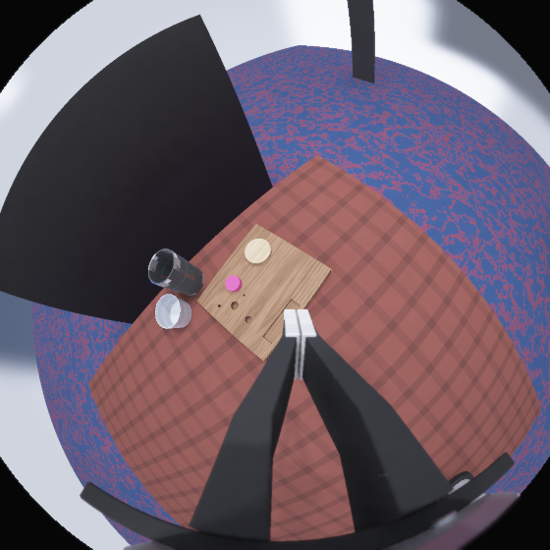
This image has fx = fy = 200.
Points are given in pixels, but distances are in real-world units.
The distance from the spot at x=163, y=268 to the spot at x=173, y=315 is 0.11 m.
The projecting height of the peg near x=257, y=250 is 0.01 m.
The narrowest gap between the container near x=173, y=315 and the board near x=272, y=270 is 0.03 m.
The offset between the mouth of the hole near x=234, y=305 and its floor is 0.01 m.
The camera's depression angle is 69 degrees.
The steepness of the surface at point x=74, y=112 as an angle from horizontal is 90 degrees.
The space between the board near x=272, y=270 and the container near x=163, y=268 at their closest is 0.02 m.
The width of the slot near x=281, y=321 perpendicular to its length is 0.02 m.
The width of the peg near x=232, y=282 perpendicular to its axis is 0.03 m.
